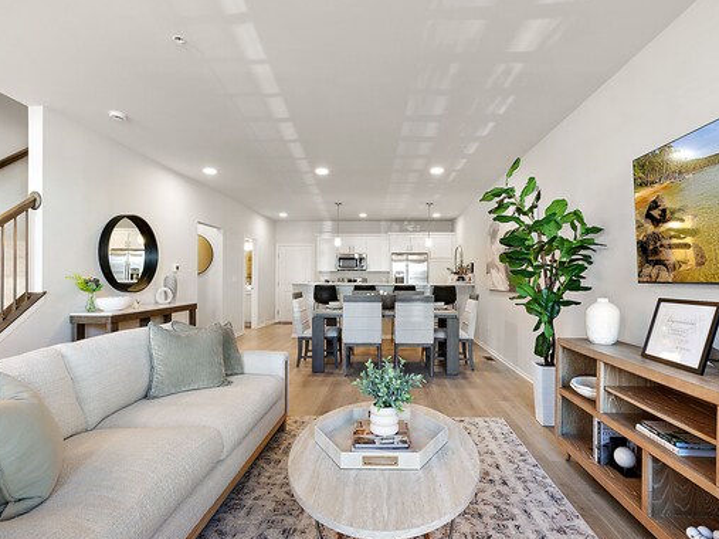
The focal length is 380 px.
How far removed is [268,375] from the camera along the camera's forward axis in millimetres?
2730

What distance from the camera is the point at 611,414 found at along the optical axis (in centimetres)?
195

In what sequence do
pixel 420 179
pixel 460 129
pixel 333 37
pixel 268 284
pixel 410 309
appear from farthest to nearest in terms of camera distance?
1. pixel 268 284
2. pixel 420 179
3. pixel 410 309
4. pixel 460 129
5. pixel 333 37

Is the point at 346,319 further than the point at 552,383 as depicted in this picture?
Yes

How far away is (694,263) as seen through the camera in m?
1.83

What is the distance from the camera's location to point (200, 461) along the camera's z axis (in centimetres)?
157

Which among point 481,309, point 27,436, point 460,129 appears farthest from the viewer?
point 481,309

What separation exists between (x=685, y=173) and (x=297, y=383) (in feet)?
12.3

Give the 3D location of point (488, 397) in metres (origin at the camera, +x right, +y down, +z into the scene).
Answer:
(1.28, 1.27, 3.65)

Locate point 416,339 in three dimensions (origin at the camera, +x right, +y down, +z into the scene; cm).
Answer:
(68, 83, 440)

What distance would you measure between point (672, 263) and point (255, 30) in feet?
8.89

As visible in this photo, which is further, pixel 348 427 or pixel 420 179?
pixel 420 179

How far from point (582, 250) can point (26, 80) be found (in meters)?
4.32

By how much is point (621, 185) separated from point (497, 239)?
269cm

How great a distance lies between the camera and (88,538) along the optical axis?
3.41ft

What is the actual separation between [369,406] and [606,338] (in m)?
1.49

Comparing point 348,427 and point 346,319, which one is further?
point 346,319

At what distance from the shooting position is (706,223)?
1728mm

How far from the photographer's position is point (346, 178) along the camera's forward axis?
5.43 meters

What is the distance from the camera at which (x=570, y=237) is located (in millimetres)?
3201

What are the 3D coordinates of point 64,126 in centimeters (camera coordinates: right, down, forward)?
(-268, -130, 364)

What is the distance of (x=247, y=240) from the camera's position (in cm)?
818

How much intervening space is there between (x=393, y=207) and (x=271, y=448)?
584 cm
